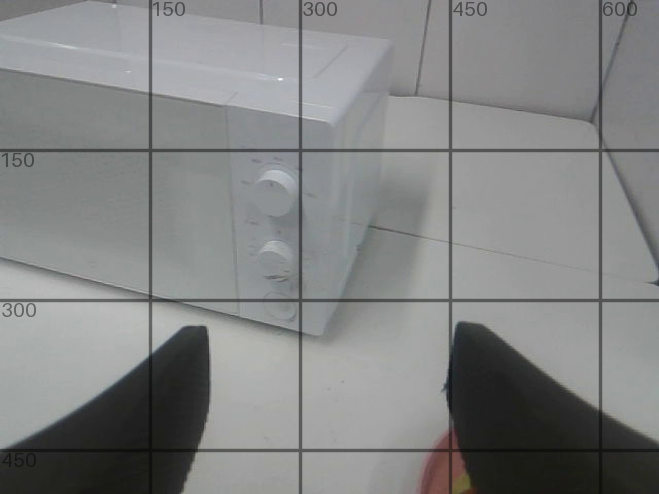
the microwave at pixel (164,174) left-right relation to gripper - Left.
